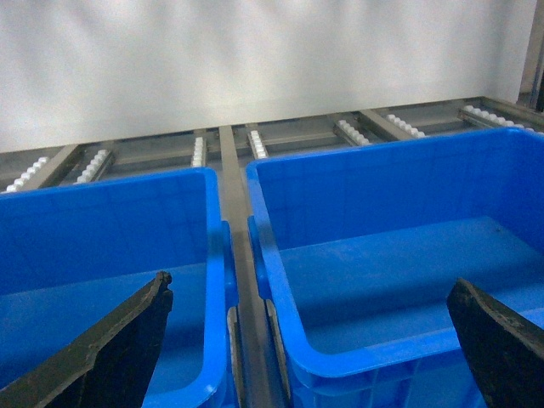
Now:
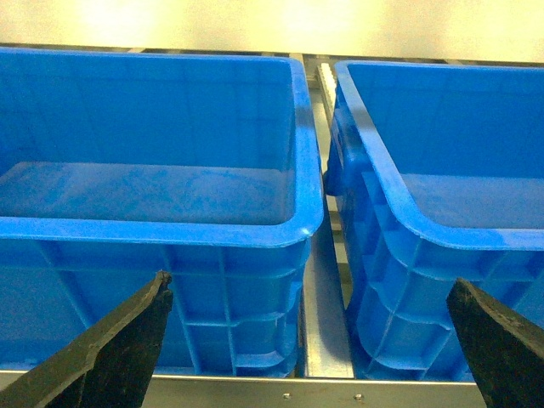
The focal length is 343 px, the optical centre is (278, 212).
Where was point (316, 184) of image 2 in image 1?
[221, 329]
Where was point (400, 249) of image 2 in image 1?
[301, 373]
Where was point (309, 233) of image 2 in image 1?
[213, 390]
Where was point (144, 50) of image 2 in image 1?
[76, 149]
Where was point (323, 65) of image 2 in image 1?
[252, 132]
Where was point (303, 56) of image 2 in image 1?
[233, 127]
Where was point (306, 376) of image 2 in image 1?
out of view
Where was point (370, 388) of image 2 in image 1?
out of view
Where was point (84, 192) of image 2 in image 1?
[24, 325]
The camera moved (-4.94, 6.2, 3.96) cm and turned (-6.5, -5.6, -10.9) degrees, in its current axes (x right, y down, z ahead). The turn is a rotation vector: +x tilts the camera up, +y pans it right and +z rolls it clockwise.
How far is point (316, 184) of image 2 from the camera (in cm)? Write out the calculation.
Same point in image 1: (221, 329)
Lens distortion: small
With the camera's turn undone = (221, 329) rotated by (6.5, 5.6, 10.9) degrees = (240, 277)
Disparity in y = 277 - 184 = 93 px
Pixels from centre = 277 - 212 = 65 px
Depth = (focal length * move down - pixels from centre * move ahead) / disparity = (343 * 6.2 - 65 * 3.96) / 93 = (2126.6 - 257.4) / 93 = 1869.2 / 93 = 20.1 cm
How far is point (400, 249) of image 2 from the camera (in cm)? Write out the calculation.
Same point in image 1: (301, 373)
Lens distortion: small
With the camera's turn undone = (301, 373) rotated by (6.5, 5.6, 10.9) degrees = (307, 333)
Disparity in x = 307 - 400 = -93 px
Pixels from centre = 307 - 278 = 29 px
Depth = (focal length * move right - pixels from centre * move ahead) / disparity = (343 * (-4.94) - 29 * 3.96) / (-93) = (-1694.42 - 114.84) / (-93) = -1809.26 / (-93) = 19.5 cm
